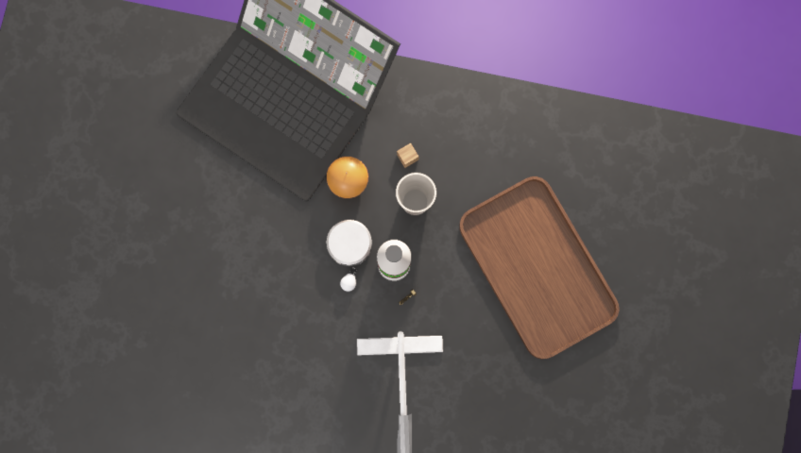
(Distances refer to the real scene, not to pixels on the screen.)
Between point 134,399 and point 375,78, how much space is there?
2.464 ft

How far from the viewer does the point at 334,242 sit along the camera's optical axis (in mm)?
2165

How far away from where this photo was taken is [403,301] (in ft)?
7.14

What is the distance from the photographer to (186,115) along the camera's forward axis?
2225 mm

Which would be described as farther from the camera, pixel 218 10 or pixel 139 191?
pixel 218 10

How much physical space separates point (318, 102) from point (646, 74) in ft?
4.21

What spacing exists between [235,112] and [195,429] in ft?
1.99

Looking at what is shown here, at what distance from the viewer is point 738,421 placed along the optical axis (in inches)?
84.75

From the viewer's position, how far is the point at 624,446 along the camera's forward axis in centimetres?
214.5

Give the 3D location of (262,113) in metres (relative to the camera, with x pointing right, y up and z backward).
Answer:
(-0.267, 0.218, -2.225)

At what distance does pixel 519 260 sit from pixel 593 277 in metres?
0.14

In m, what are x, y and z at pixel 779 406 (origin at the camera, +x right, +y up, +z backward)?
(0.710, -0.337, -2.157)

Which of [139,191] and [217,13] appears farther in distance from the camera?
[217,13]

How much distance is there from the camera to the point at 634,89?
125.01 inches

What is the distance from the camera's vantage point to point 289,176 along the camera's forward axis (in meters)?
2.21

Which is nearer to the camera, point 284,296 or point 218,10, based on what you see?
point 284,296

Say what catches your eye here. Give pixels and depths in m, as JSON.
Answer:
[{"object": "bulb", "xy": [349, 280], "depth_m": 2.161}, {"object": "bottle", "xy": [394, 260], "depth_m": 2.023}]

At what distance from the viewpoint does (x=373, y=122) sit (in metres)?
2.24
